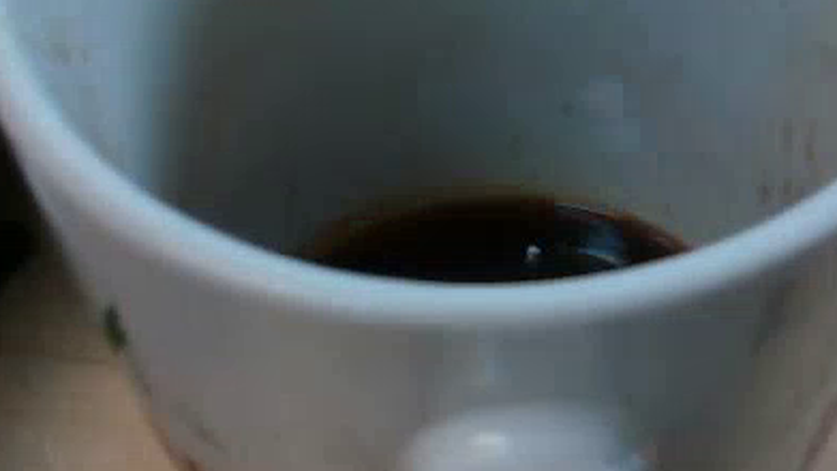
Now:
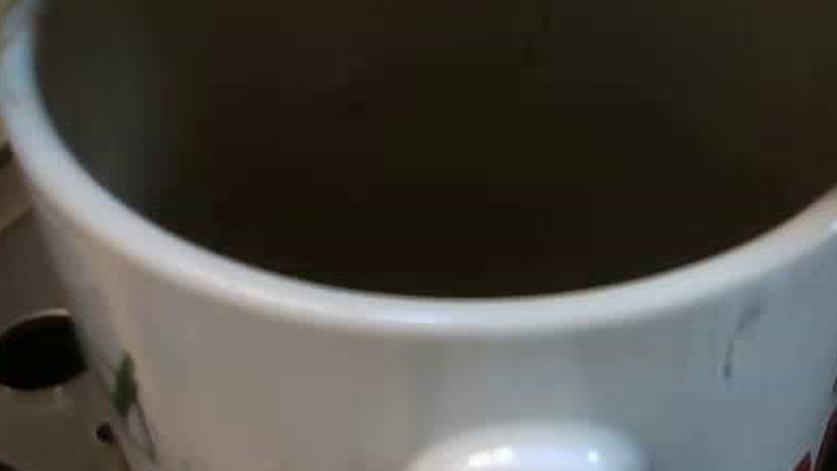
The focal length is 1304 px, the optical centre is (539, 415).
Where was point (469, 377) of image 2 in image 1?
moved
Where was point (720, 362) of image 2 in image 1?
moved
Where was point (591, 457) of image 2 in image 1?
moved
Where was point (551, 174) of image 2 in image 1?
out of view
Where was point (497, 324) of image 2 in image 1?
moved
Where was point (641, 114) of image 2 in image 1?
out of view
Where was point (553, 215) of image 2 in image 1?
out of view
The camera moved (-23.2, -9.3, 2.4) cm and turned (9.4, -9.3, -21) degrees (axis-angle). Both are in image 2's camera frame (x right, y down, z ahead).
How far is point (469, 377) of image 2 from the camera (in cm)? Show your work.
Same point in image 1: it moved, so can't triangulate
Depth by eye ≈ 10.0 cm
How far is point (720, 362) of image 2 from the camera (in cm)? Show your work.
Same point in image 1: it moved, so can't triangulate
Depth by eye ≈ 10.9 cm
